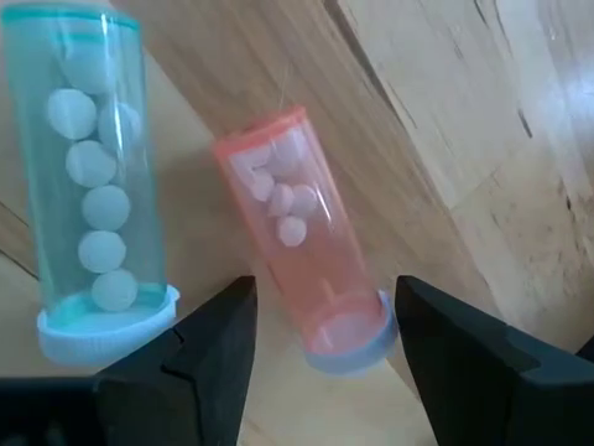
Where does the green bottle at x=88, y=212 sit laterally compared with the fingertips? About 5.5 cm left.
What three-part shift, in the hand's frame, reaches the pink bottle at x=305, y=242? Go 0.8 cm left, 1.7 cm up and 0.5 cm back.
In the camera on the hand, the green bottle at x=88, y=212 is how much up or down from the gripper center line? Offset is 2.8 cm up.
